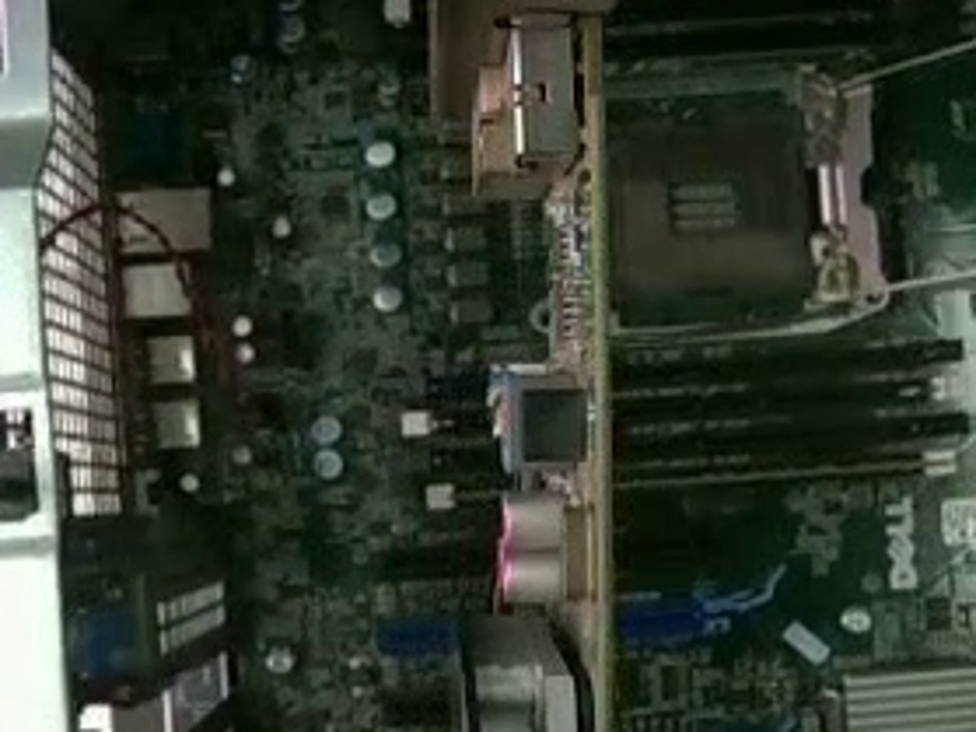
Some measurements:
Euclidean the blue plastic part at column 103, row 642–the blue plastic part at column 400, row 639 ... 12.4 centimetres
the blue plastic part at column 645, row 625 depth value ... 39.0 centimetres
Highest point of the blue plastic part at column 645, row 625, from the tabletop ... 2.0 centimetres
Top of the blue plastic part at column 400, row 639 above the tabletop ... 1.9 centimetres
